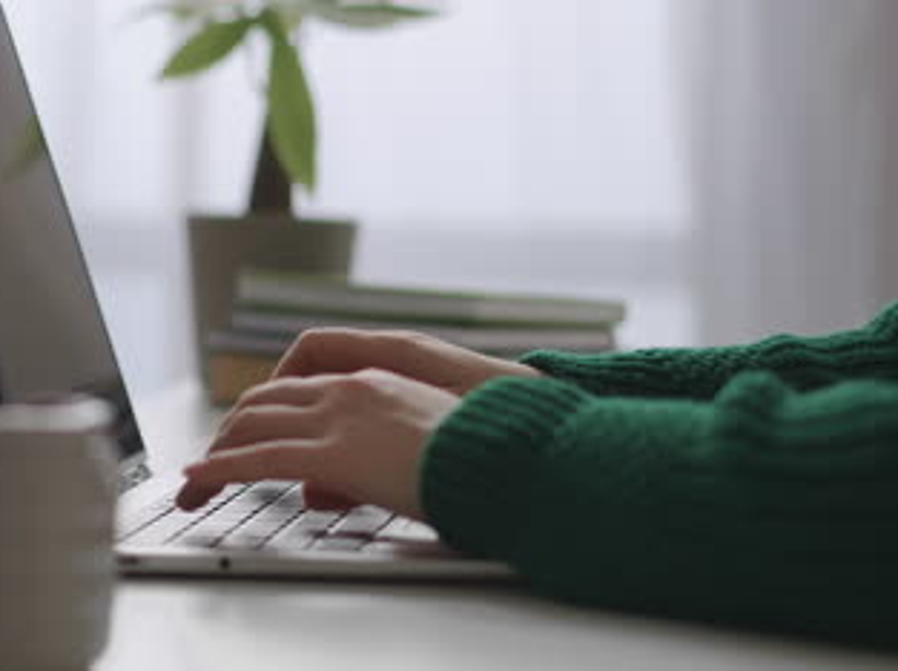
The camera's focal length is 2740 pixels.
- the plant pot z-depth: 1952 millimeters
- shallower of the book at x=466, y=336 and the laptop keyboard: the laptop keyboard
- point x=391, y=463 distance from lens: 1117 millimeters
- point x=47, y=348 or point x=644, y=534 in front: point x=644, y=534
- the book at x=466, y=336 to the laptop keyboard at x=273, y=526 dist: 657 millimeters
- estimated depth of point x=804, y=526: 1005 millimeters
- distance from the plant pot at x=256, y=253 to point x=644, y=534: 956 millimeters
